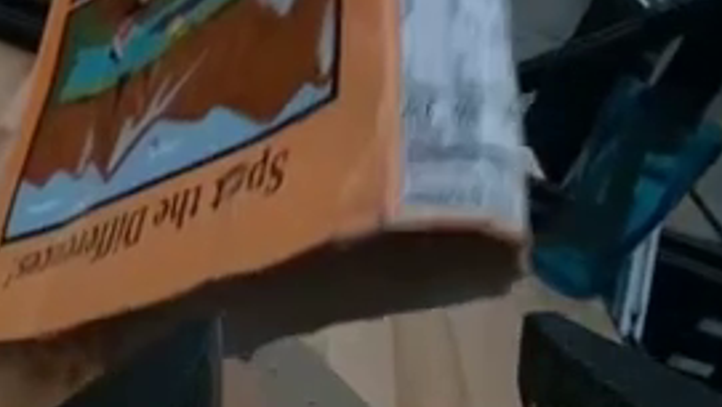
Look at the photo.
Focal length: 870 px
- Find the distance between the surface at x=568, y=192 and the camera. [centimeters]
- Roughly 70.6 centimeters from the viewpoint.
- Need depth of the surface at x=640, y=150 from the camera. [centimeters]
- It's roughly 65.7 centimeters from the lens.
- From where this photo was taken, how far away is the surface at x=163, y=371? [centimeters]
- About 8.5 centimeters from the camera.
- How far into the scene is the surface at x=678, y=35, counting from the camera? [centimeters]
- It's 67.3 centimeters away.
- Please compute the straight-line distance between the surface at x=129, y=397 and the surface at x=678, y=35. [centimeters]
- Best guess: 66.6 centimeters.
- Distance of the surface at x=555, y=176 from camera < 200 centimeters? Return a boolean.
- True
